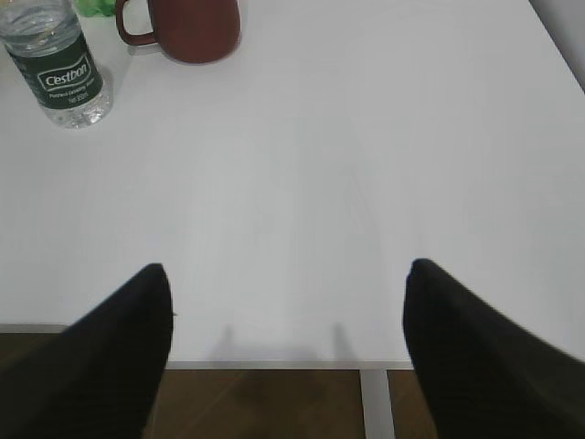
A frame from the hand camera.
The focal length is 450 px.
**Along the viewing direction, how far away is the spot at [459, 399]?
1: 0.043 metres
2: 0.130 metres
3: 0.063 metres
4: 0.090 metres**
4

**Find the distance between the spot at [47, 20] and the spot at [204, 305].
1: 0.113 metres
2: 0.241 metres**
2

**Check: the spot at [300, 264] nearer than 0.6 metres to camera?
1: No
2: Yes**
2

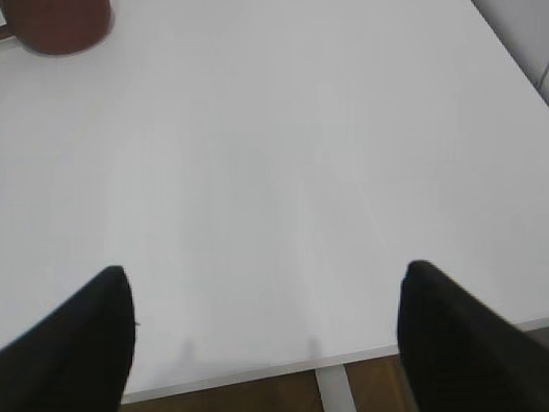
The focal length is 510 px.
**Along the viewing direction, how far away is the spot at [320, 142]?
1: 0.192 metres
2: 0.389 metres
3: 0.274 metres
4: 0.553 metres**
2

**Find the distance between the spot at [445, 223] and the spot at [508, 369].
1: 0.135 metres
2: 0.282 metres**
2

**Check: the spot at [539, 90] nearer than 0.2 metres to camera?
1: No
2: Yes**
1

